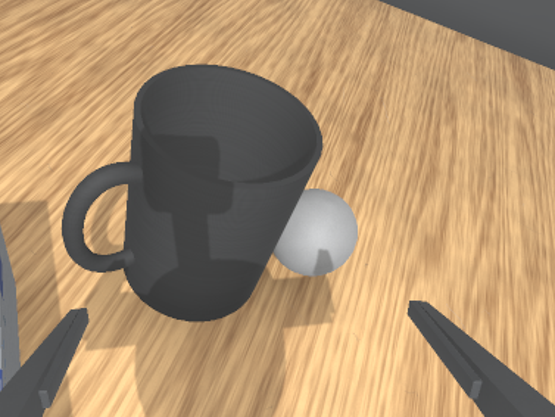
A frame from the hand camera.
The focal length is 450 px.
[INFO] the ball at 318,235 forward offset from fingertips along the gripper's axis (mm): 121
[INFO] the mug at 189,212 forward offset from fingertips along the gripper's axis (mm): 61
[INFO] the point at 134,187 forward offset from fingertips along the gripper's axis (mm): 85
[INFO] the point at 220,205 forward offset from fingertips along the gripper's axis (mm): 55
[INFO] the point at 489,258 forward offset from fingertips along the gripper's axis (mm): 197
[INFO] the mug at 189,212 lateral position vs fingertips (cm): left: 2
